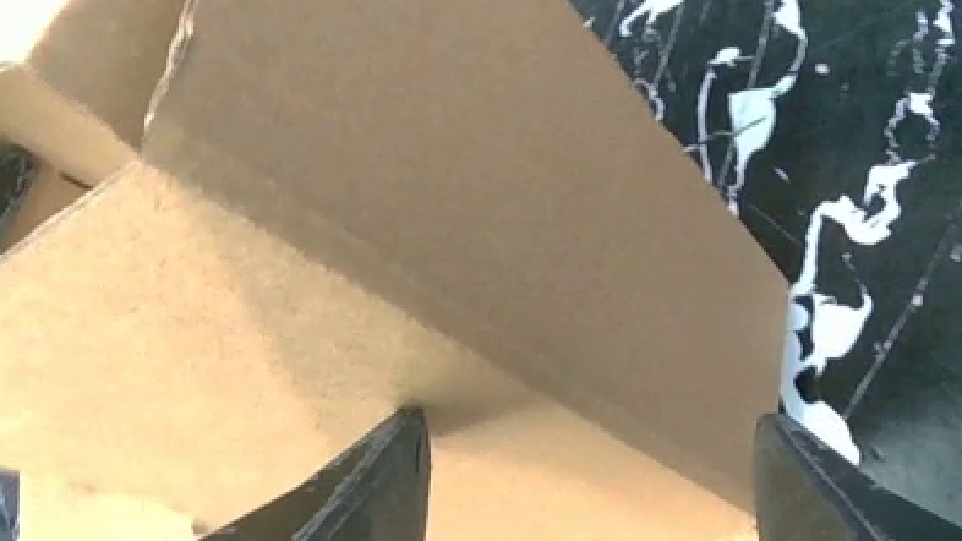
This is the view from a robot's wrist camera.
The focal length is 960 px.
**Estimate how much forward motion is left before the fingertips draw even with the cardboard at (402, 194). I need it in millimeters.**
7 mm

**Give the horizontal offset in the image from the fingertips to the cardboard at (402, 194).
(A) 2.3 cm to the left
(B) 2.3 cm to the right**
(A) 2.3 cm to the left

